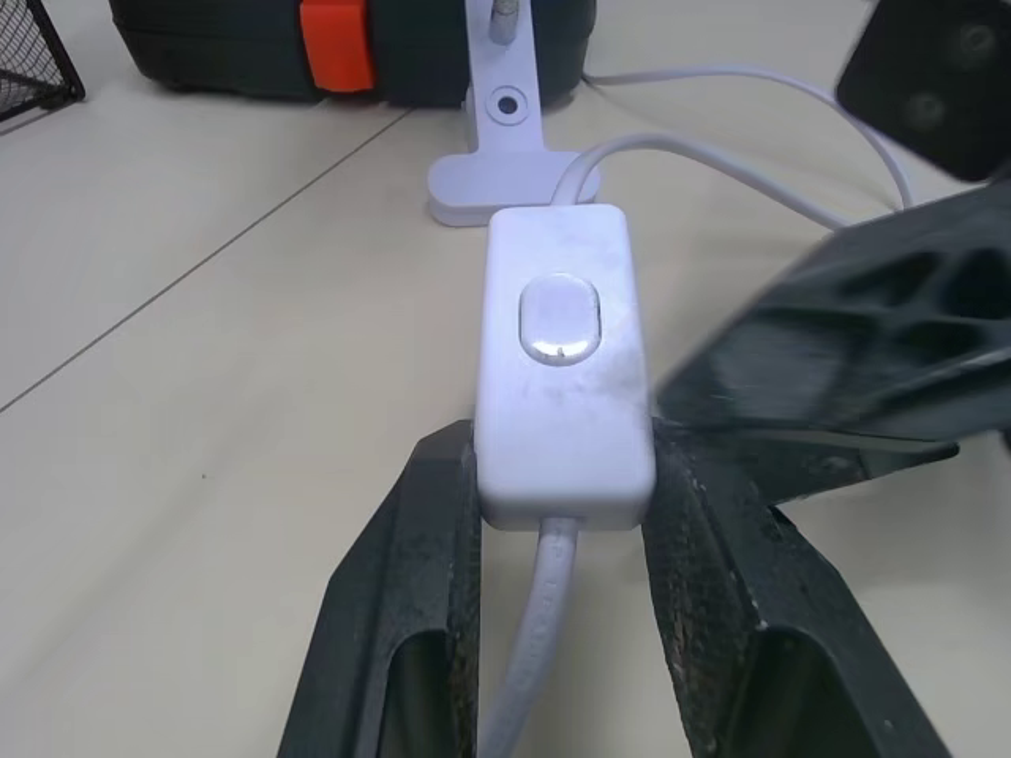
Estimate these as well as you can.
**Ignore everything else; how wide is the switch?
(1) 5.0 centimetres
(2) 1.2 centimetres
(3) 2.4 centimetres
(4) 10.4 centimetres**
(2) 1.2 centimetres

